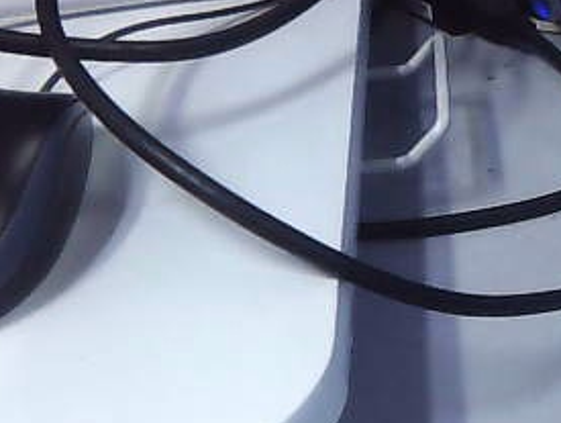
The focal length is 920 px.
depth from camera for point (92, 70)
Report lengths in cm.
36
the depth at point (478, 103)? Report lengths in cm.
43
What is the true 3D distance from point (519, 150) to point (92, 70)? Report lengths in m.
0.17
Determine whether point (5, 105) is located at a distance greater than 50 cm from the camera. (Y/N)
N
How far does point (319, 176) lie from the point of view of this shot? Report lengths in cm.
28
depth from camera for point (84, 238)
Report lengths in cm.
27
